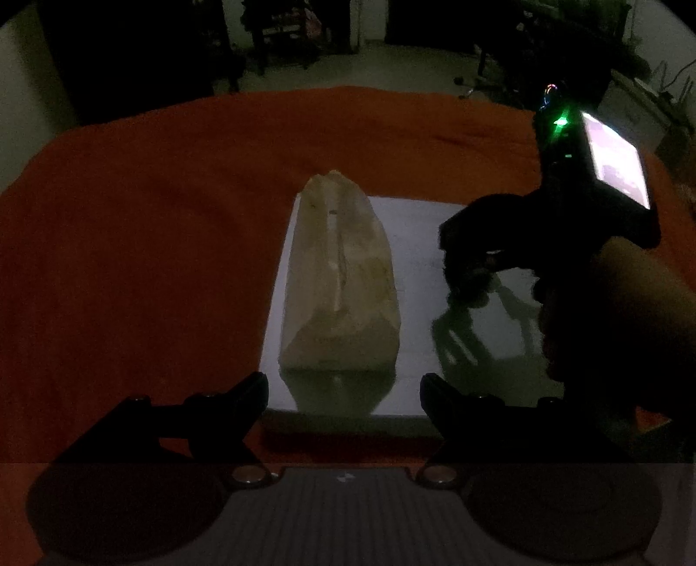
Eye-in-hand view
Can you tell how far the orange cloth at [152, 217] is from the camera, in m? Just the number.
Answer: 0.393
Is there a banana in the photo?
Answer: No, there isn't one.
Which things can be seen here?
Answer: A brown paper bag, a flat white box or board, an orange cloth, a hand holding a black device with a lit screen, and black gripper jaws.
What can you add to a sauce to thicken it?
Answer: Cornstarch mixed with cold water.
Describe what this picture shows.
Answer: In a dim room, a paper bag rests on a flat white surface over an orange cloth while a hand holds a black device with a glowing screen beside it.
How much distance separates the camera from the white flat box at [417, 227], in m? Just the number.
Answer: 0.333
